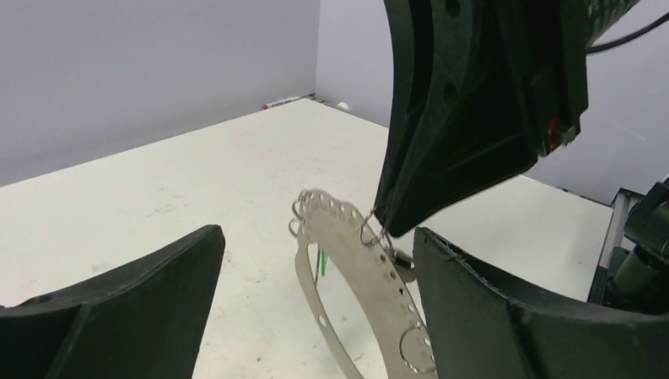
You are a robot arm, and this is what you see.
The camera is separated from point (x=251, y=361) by 32.8 cm.
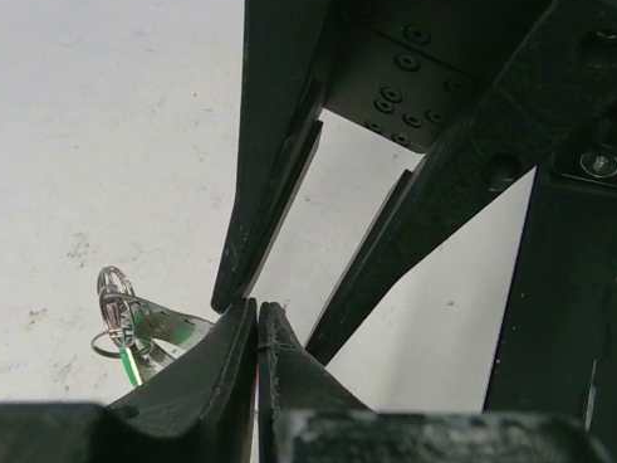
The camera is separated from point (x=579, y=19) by 9.7 cm.
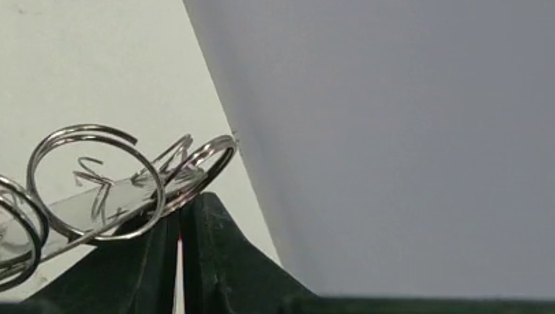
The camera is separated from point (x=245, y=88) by 77.7 cm.
